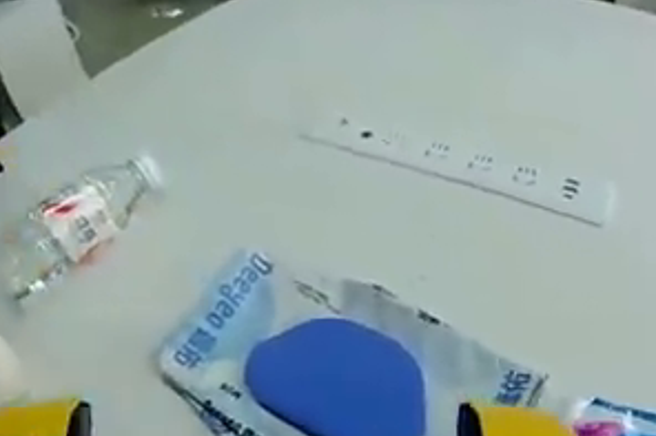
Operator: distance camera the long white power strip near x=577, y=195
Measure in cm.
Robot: 32.2 cm from the camera.
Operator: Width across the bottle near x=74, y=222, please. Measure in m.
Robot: Approximately 0.058 m.
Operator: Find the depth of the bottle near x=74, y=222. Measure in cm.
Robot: I'd say 35.8 cm.
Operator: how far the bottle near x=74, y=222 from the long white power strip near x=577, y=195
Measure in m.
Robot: Around 0.412 m.
